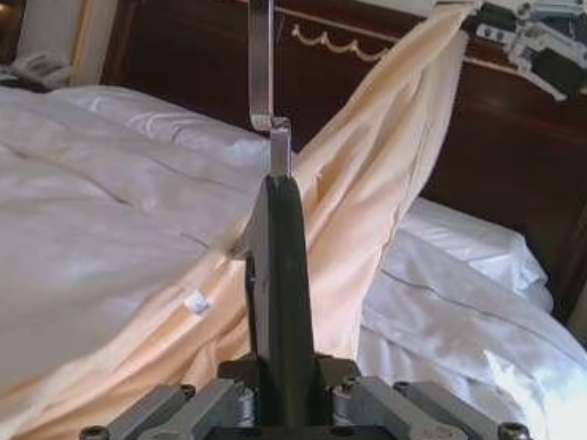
Tell me if the headboard @ (532, 142) is farther away than pixel (94, 243).
Yes
farther from camera: pixel (323, 83) or pixel (101, 13)?
pixel (101, 13)
Tell me how far into the scene pixel (24, 80) sits, measured from the camera. In centimeters, please. Roughly is fine. Digits only.
233
